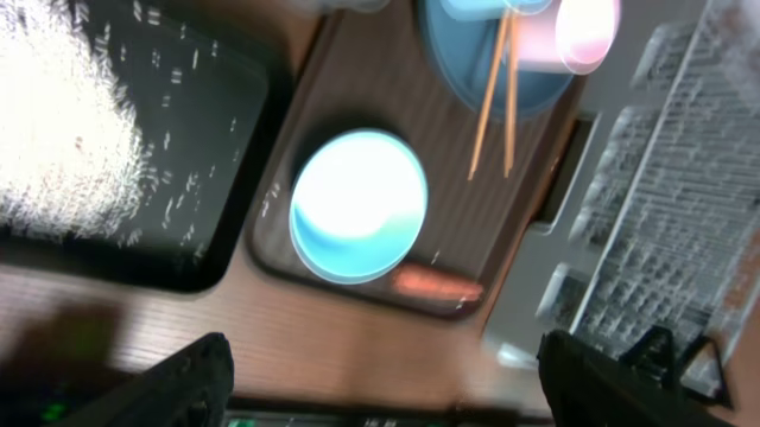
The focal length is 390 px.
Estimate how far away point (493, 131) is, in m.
0.421
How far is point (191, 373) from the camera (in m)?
0.077
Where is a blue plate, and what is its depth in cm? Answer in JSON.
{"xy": [360, 190], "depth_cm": 34.9}
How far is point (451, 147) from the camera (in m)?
0.400
